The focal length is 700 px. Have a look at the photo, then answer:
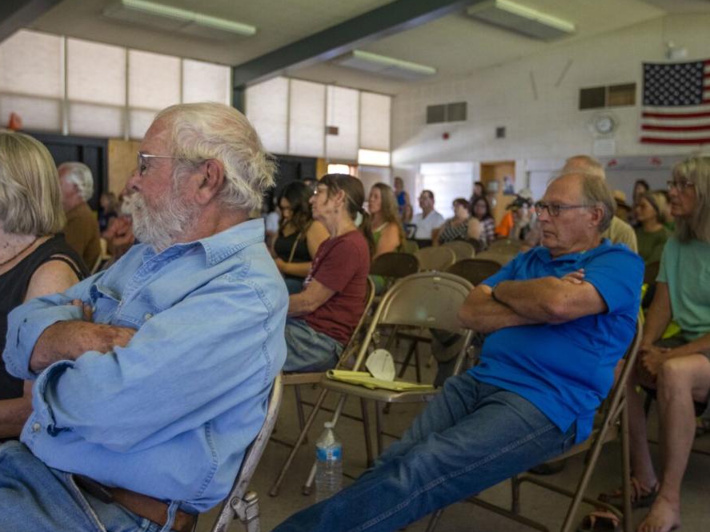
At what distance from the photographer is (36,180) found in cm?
196

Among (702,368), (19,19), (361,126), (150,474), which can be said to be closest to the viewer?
(150,474)

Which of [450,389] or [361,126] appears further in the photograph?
[361,126]

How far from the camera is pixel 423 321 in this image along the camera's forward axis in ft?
9.83

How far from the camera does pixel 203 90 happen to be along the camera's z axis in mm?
13422

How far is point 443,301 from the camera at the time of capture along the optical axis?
296 centimetres

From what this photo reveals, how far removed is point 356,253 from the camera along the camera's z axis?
3239mm

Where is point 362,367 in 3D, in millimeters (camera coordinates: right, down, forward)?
(32, 442, 3063)

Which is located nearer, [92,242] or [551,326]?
[551,326]

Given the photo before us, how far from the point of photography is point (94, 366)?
47.2 inches

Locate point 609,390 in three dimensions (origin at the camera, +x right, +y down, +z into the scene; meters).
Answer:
(0.86, 0.42, 2.35)

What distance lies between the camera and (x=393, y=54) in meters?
13.6

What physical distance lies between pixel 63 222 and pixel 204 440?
3.48 ft

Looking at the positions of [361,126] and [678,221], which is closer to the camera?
[678,221]

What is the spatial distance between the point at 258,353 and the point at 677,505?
2064 millimetres

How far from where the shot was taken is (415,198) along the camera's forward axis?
16.5 m

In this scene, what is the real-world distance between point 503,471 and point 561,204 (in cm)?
90

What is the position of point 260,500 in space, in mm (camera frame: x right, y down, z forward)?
(-385, 958, 2895)

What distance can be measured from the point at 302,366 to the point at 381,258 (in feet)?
6.26

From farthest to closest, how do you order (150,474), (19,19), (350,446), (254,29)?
(254,29) > (19,19) > (350,446) > (150,474)

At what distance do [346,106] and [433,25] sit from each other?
443 cm

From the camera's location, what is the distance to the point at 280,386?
1.42 metres

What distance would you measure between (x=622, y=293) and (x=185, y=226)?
1375 mm
